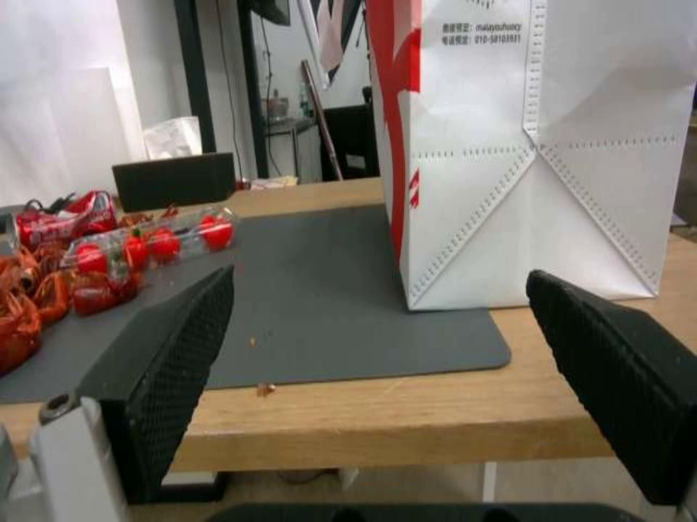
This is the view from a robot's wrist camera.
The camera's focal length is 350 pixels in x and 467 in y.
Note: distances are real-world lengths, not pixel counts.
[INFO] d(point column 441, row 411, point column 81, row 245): 44.6 cm
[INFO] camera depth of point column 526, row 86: 24.4 cm
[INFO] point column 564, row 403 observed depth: 18.9 cm
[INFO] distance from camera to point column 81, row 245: 41.4 cm
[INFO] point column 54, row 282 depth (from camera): 35.1 cm
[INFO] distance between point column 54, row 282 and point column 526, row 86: 45.6 cm
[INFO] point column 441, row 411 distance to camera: 19.0 cm
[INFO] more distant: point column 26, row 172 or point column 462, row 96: point column 26, row 172
